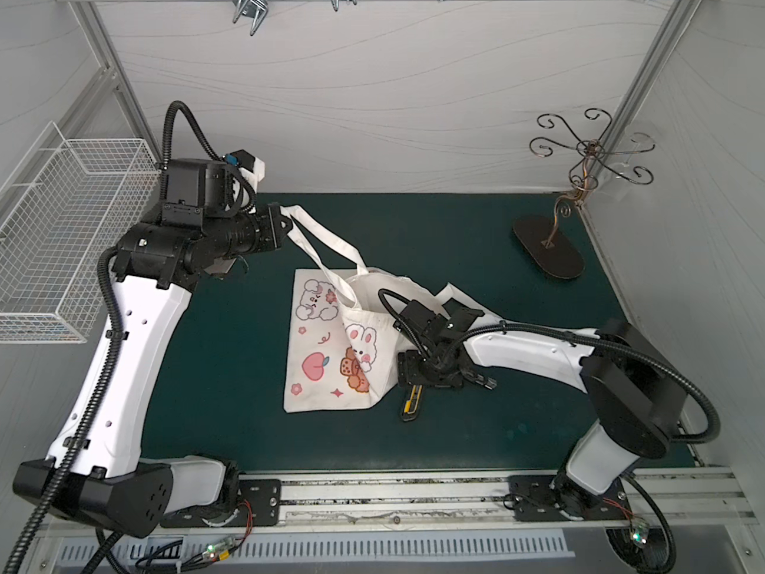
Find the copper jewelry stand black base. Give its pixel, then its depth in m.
(535, 235), 1.111 m
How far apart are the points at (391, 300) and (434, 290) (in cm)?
15.0
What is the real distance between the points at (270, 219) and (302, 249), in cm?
14.4
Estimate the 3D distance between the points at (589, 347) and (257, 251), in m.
0.438
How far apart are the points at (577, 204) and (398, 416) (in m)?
0.823
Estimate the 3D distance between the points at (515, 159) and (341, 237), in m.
0.646
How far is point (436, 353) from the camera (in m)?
0.650
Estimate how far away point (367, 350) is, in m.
0.826
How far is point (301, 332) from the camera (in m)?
0.958
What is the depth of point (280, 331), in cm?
96.0
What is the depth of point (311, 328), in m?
0.970
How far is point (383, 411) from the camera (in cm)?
84.6
